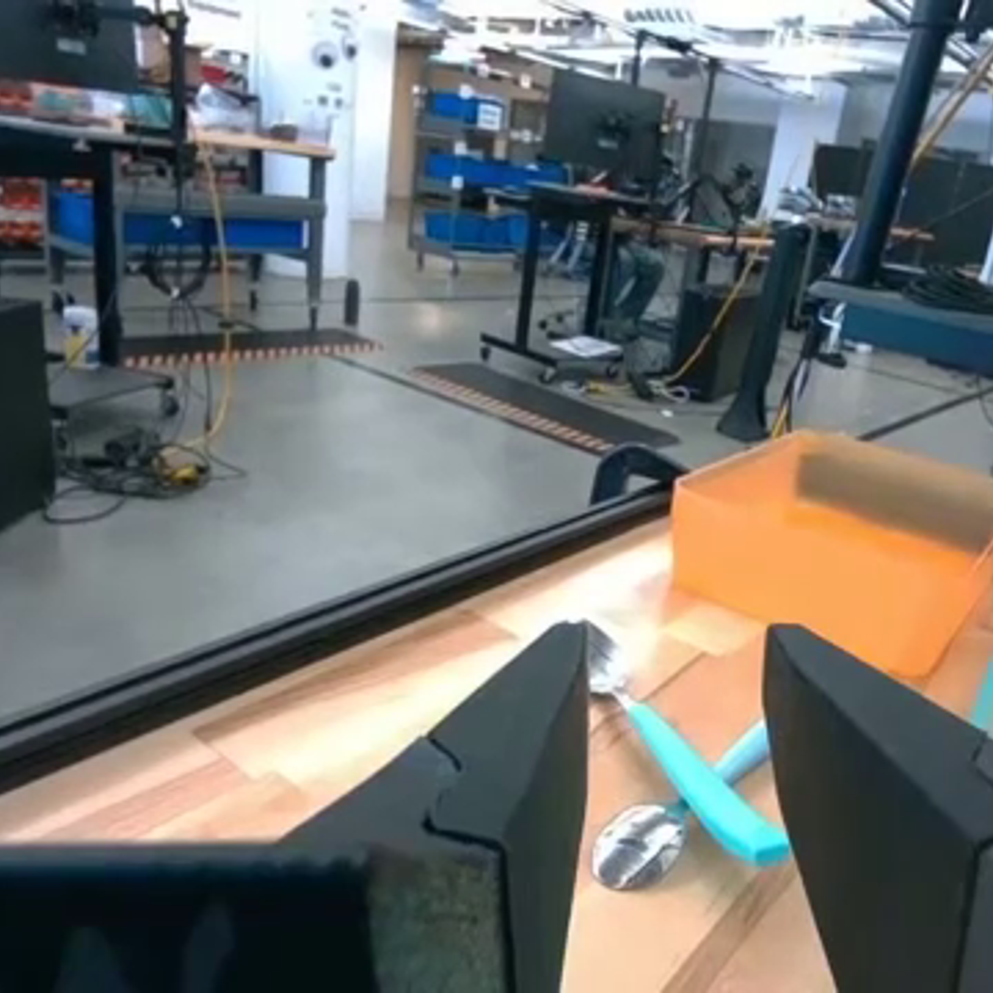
[request] Suppose a check flags an error unless the pale blue handle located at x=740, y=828 sits left of the gripper from the camera's view. Would the check pass?
[reply] No
[request] Pushing the pale blue handle from its right side in the image, would it travel toward the edge or the middle of the photo?
[reply] The middle
